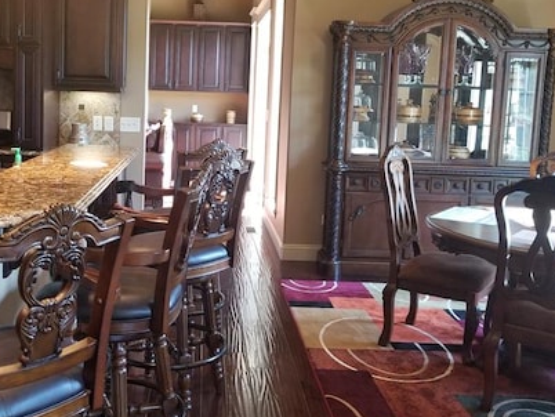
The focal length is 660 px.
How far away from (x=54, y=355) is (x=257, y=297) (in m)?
3.17

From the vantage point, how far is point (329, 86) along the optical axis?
5.29m

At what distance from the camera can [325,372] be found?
11.0 ft

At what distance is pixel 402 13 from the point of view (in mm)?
4811

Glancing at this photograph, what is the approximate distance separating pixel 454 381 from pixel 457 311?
113cm

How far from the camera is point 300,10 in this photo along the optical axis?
518 centimetres

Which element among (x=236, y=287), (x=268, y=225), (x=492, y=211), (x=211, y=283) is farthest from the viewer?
(x=268, y=225)

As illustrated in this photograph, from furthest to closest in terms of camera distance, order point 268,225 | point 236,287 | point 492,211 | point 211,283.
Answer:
point 268,225 > point 236,287 > point 492,211 > point 211,283

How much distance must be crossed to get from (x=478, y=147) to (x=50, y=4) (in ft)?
11.2

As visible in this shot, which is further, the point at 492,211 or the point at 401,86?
the point at 401,86

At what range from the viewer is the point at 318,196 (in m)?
5.45

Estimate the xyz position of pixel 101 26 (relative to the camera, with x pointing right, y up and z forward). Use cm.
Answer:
(-133, 137, 485)

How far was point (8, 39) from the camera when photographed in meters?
4.80

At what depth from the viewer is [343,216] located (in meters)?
5.06

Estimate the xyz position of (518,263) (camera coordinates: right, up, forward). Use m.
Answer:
(1.03, -0.23, 2.96)

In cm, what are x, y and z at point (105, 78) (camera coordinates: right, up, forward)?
(-131, 100, 492)

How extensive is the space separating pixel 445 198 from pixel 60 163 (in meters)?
3.02

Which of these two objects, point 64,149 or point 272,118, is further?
point 272,118

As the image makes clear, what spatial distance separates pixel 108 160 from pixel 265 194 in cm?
455

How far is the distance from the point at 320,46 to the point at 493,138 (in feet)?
4.87

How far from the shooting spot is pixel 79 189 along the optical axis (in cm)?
237

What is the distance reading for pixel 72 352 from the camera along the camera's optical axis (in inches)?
56.3

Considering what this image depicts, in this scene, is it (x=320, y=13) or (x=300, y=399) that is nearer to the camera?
(x=300, y=399)
